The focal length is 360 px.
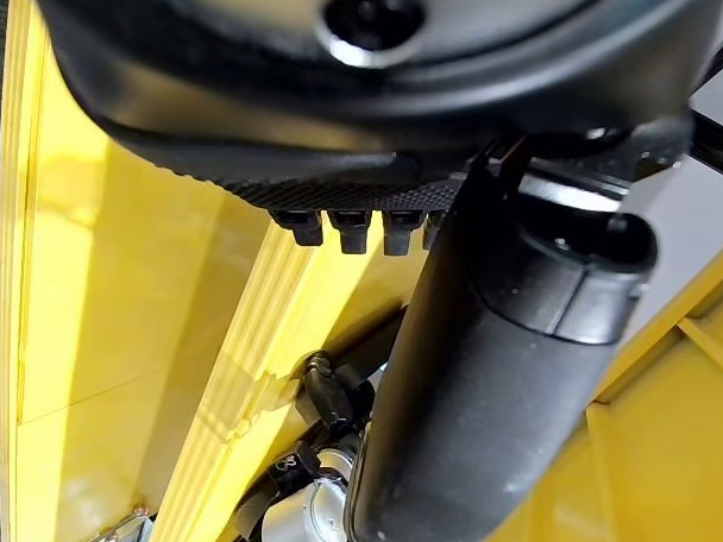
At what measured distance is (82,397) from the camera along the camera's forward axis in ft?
2.267

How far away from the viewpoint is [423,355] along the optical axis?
7.9 cm

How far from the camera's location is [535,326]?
6.4 centimetres

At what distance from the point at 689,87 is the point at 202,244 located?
70.6 centimetres

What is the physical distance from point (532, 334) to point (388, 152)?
43 mm

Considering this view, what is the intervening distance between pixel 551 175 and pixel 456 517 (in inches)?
3.21

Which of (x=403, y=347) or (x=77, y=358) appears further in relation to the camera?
(x=77, y=358)

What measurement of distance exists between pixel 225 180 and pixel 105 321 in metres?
0.688

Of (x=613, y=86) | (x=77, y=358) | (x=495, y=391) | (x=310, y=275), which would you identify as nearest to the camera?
(x=613, y=86)

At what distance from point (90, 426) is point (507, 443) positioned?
3.035 feet

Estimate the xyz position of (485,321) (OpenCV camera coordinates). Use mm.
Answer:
(24, 10, 68)

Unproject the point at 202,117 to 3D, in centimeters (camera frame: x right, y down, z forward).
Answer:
(-2.6, -2.6, 6.3)

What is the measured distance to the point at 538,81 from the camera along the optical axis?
0.165ft

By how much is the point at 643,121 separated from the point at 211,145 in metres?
0.074

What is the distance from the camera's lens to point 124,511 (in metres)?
1.053

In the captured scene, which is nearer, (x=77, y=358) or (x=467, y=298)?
(x=467, y=298)

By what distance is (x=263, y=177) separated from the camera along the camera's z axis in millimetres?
76

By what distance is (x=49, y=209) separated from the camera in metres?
0.493

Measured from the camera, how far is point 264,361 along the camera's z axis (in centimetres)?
32.0

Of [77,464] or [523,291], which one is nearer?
[523,291]

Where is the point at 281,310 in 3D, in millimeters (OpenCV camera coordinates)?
(-63, 32, 291)

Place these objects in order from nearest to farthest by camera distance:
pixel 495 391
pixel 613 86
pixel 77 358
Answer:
pixel 613 86, pixel 495 391, pixel 77 358

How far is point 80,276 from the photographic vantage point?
0.564m
